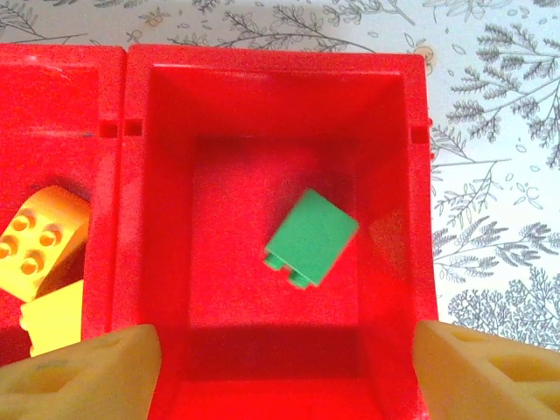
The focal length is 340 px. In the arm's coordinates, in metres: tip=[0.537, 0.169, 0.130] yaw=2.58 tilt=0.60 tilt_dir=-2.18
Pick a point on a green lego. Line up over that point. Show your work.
Green lego: at (311, 236)
Going straight down, the gripper lands at: (279, 301)
Gap right in the image: about 0.016 m
Gap up in the image: about 0.035 m
Image right, in the arm's axes = (cos(yaw), sin(yaw)) = (cos(2.58), sin(2.58)) = (-0.846, 0.533)
Image up, in the arm's axes = (-sin(yaw), cos(yaw)) = (-0.533, -0.846)
Move = gap right * image right + gap up * image up = 0.016 * (-0.846, 0.533) + 0.035 * (-0.533, -0.846) = (-0.032, -0.021) m
New position = tip + move = (0.537, 0.169) + (-0.032, -0.021) = (0.505, 0.148) m
Length of the move = sqrt((-0.032)^2 + (-0.021)^2) = 0.038 m
Already lined up (within 0.02 m)? 0.038 >= 0.02, so no
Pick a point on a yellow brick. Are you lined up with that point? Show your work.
Yellow brick: at (41, 241)
Going straight down, the gripper lands at: (279, 301)
Gap right in the image: about -0.124 m
Gap up in the image: about 0.035 m
Image right, in the arm's axes = (cos(yaw), sin(yaw)) = (cos(2.58), sin(2.58)) = (-0.846, 0.533)
Image up, in the arm's axes = (-sin(yaw), cos(yaw)) = (-0.533, -0.846)
Move = gap right * image right + gap up * image up = -0.124 * (-0.846, 0.533) + 0.035 * (-0.533, -0.846) = (0.086, -0.096) m
New position = tip + move = (0.537, 0.169) + (0.086, -0.096) = (0.623, 0.073) m
Length of the move = sqrt(0.086^2 + (-0.096)^2) = 0.129 m
Lined up (within 0.02 m)? 0.129 >= 0.02, so no
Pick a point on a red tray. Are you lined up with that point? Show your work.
Red tray: at (232, 130)
Going straight down, the gripper lands at: (279, 301)
Gap right in the image: about -0.026 m
Gap up in the image: about 0.098 m
Image right, in the arm's axes = (cos(yaw), sin(yaw)) = (cos(2.58), sin(2.58)) = (-0.846, 0.533)
Image up, in the arm's axes = (-sin(yaw), cos(yaw)) = (-0.533, -0.846)
Move = gap right * image right + gap up * image up = -0.026 * (-0.846, 0.533) + 0.098 * (-0.533, -0.846) = (-0.030, -0.097) m
New position = tip + move = (0.537, 0.169) + (-0.030, -0.097) = (0.507, 0.072) m
Length of the move = sqrt((-0.030)^2 + (-0.097)^2) = 0.102 m
Lined up (within 0.02 m)? 0.102 >= 0.02, so no
